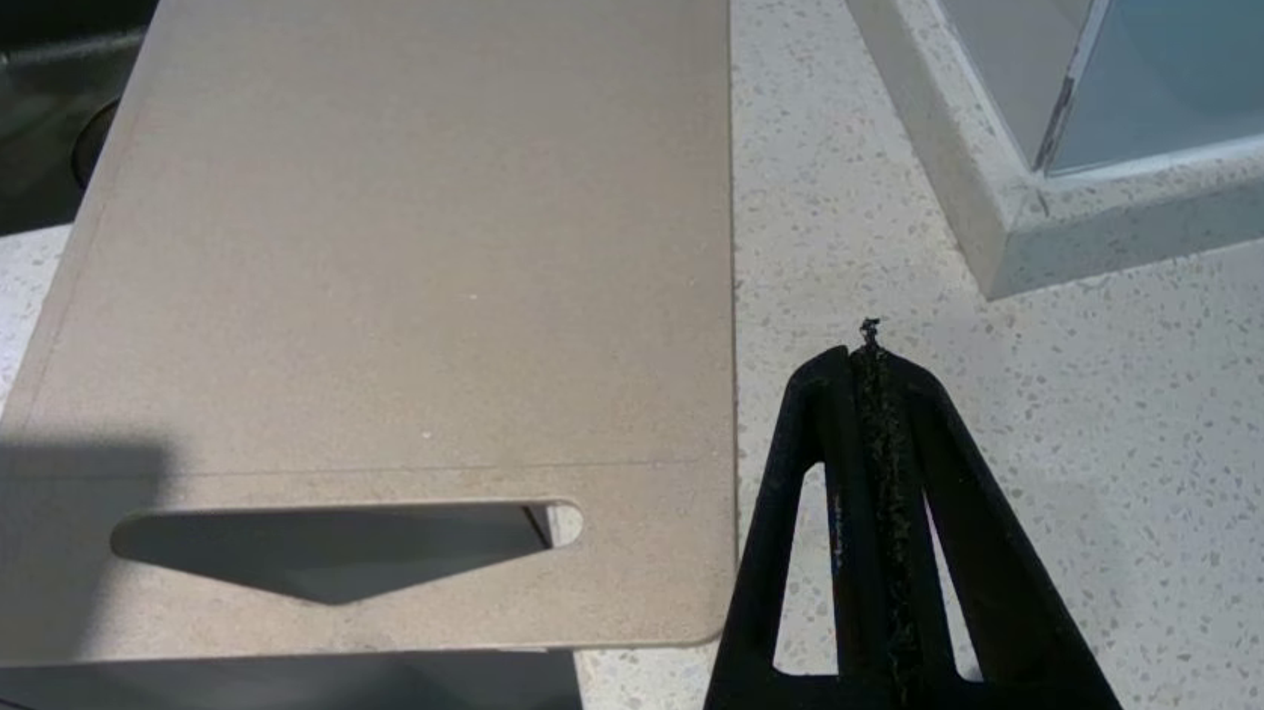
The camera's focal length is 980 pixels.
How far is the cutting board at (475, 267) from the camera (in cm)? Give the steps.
Actual span ≈ 25.6 cm
Endpoints: (56, 274), (730, 263)
Apparent span = √((730 − 56)² + (274 − 263)²) = 674 px
Depth = focal length × actual span ÷ apparent span = 980 × 25.6 ÷ 674 = 37.2 cm
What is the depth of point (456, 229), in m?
0.37
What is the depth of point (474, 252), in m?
0.37
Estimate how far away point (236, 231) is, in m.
0.37
